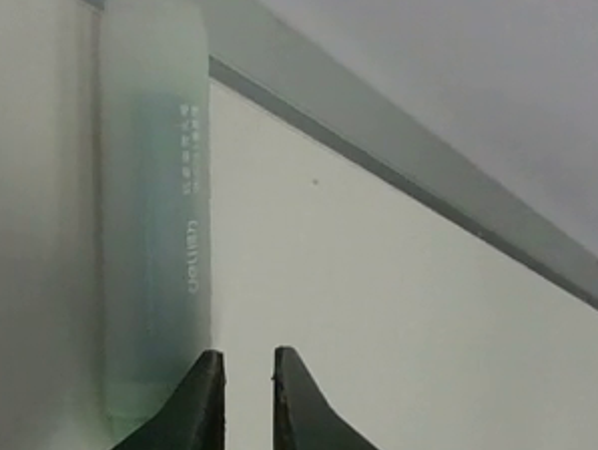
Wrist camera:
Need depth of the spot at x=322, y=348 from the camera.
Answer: 20.1cm
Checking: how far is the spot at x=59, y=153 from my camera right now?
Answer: 13.9cm
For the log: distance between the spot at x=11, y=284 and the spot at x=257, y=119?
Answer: 7.5cm
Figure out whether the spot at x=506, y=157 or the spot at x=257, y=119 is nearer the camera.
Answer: the spot at x=257, y=119
